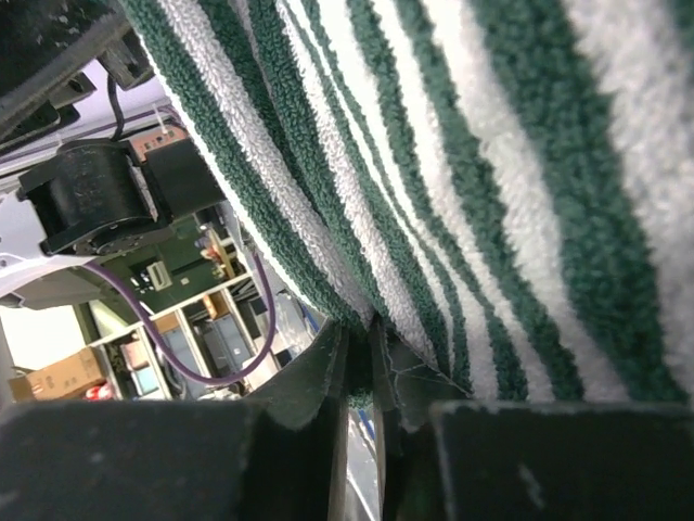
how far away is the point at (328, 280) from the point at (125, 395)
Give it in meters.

3.84m.

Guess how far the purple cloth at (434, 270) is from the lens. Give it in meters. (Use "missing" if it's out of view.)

missing

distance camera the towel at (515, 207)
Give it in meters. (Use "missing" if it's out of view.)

0.08m.

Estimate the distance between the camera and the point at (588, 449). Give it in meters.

0.03m.

